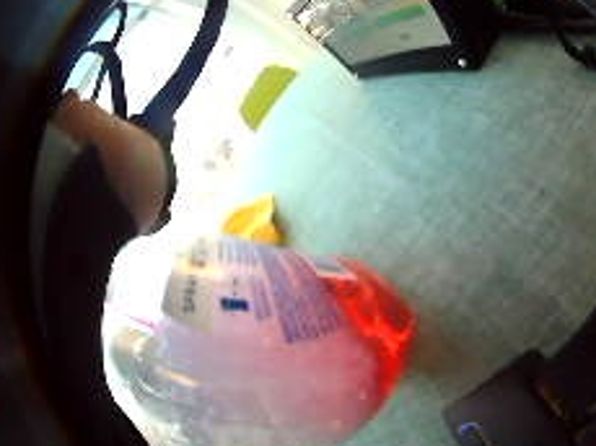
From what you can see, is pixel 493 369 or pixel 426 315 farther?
pixel 426 315

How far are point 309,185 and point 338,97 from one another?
0.109 meters

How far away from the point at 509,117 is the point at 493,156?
0.077 feet

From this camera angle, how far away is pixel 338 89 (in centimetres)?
19.4

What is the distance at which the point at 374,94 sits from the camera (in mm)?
134

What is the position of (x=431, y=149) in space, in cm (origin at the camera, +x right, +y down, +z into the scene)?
(6.5, -3.8, 7.9)

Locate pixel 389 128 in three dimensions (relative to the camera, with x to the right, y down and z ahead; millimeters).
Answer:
(56, -62, 108)

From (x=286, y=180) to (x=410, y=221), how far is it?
161 mm

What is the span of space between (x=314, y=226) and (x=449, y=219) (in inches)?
3.71

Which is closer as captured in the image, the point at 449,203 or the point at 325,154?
the point at 449,203

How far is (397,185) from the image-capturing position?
92mm

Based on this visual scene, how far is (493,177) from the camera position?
5.0 cm

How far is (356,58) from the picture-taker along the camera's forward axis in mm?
132

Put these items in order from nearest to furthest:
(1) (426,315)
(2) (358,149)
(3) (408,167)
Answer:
(1) (426,315) → (3) (408,167) → (2) (358,149)

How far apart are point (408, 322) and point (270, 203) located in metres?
0.182

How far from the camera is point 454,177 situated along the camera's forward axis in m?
0.066

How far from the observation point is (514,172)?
0.043 meters

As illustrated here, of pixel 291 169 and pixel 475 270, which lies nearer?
pixel 475 270

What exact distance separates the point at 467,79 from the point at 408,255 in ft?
0.355

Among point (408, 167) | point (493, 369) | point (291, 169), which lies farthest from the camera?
point (291, 169)

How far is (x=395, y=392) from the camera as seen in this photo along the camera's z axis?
59 millimetres

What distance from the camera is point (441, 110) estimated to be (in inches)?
3.05

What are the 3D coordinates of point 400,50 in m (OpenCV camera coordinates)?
(0.062, -0.119, 0.091)
